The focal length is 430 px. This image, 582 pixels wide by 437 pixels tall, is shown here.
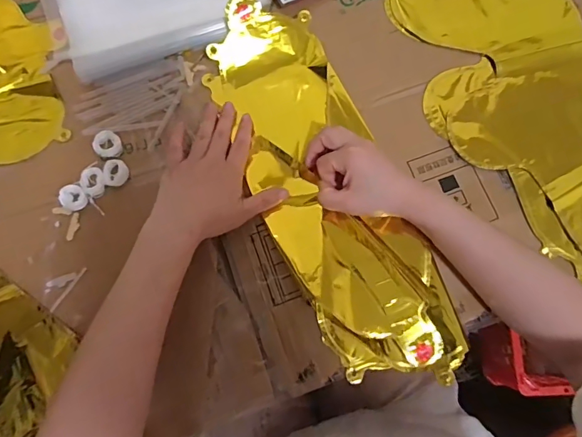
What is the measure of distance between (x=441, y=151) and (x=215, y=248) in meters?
0.257

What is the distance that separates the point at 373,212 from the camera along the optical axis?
0.397m

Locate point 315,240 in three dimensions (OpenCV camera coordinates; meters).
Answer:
(0.025, 0.020, 0.416)

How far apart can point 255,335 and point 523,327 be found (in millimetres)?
245

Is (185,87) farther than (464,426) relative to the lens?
No

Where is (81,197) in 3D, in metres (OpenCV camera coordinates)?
(-0.206, -0.022, 0.440)

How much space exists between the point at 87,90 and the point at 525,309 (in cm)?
49.3

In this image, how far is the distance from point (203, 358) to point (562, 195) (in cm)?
39.6

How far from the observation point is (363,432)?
43.9cm

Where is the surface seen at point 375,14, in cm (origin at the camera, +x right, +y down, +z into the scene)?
(10.3, -24.7, 49.3)

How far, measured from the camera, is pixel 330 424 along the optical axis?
472mm

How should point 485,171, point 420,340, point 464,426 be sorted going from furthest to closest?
point 464,426 → point 485,171 → point 420,340

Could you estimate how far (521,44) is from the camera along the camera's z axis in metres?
0.445

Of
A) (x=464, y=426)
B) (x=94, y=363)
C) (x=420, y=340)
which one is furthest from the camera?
(x=464, y=426)

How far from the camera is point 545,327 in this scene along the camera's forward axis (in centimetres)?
36.3

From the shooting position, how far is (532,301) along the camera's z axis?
1.195 ft

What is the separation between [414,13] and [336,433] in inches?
18.78

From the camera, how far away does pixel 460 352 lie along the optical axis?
0.406 m

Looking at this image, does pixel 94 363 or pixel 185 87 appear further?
pixel 185 87

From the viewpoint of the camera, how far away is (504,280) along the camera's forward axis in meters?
0.374

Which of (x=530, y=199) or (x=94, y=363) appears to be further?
(x=530, y=199)

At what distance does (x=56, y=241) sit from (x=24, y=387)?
0.425 feet

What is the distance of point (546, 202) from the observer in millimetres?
433
